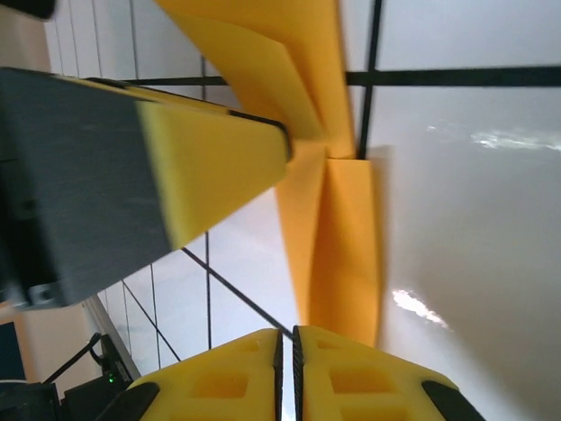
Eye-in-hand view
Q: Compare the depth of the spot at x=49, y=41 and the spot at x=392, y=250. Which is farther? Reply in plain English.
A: Looks like the spot at x=49, y=41.
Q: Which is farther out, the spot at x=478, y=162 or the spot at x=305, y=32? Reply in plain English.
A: The spot at x=305, y=32 sits farther back.
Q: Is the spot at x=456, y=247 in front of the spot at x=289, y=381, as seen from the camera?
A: yes
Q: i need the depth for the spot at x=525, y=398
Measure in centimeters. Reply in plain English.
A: Estimated at 7.9 centimetres.
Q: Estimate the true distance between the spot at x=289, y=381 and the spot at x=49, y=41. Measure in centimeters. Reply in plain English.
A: Estimated: 57.4 centimetres.
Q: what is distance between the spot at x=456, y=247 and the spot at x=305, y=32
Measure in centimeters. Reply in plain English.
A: Just about 7.7 centimetres.
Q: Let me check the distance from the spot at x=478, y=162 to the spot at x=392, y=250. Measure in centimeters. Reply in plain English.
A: About 3.4 centimetres.
